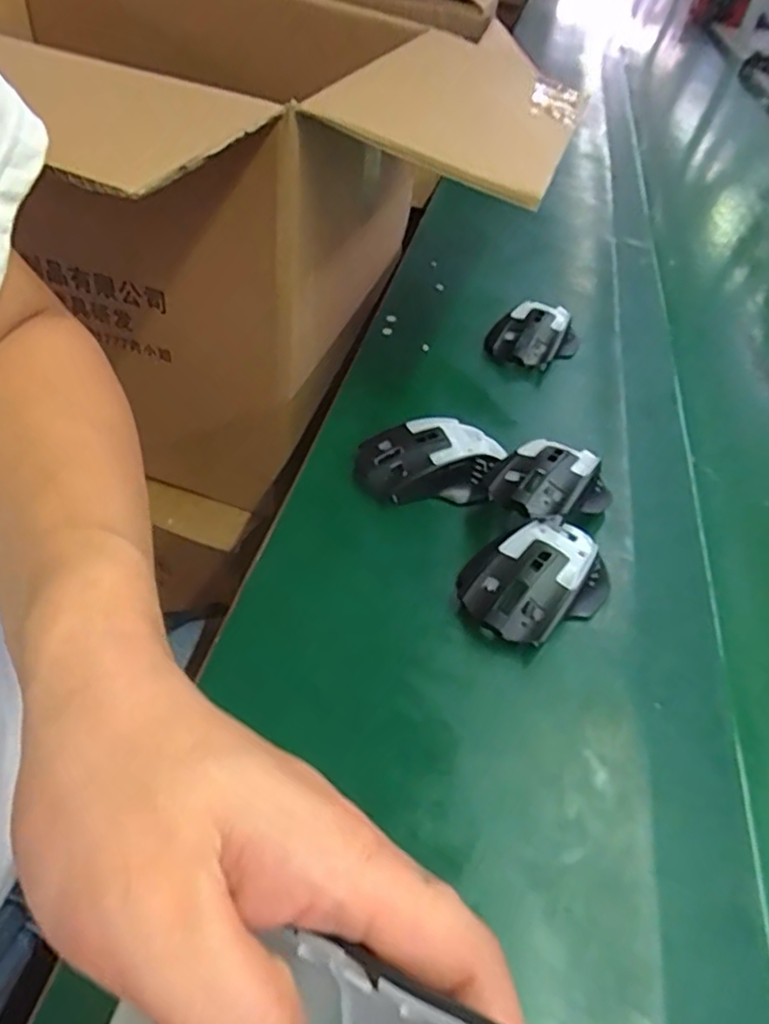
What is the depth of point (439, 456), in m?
0.472
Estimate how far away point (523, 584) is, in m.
0.401
